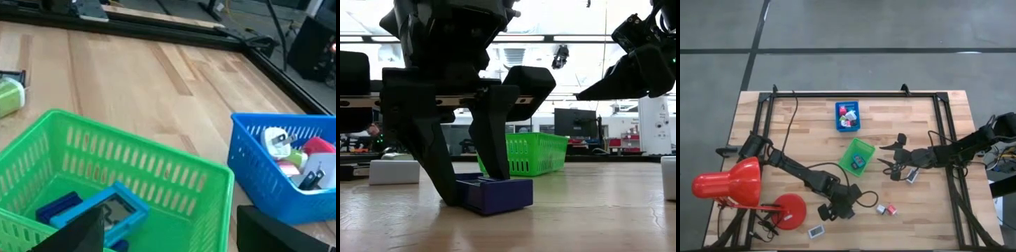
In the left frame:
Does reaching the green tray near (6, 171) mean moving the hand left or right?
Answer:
left
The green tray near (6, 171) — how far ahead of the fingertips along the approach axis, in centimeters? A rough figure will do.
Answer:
11
